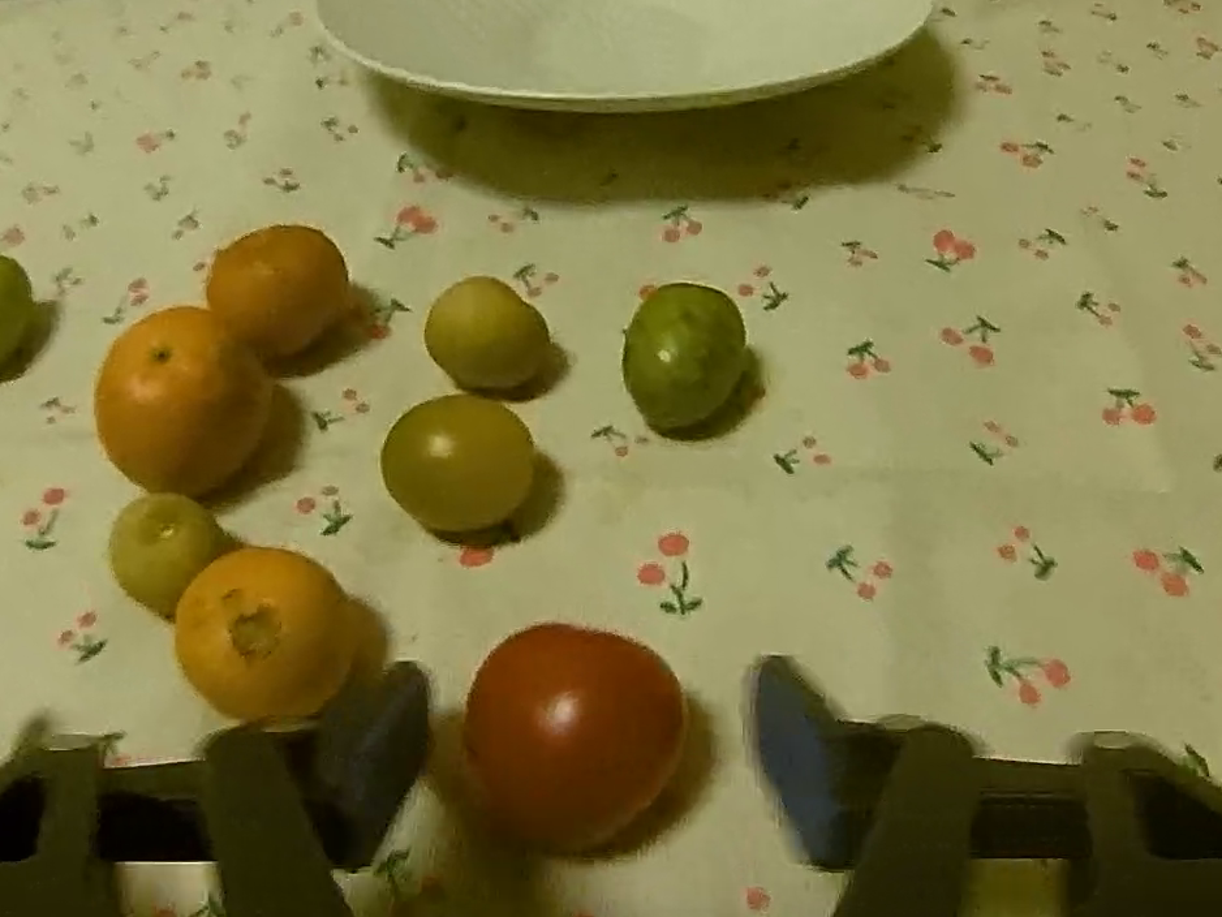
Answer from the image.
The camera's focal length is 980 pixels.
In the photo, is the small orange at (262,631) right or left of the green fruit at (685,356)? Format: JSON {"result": "left"}
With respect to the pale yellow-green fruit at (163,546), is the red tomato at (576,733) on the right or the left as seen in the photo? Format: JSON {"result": "right"}
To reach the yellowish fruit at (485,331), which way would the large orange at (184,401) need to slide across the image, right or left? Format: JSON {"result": "right"}
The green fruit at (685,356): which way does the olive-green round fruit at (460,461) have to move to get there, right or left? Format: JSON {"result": "right"}
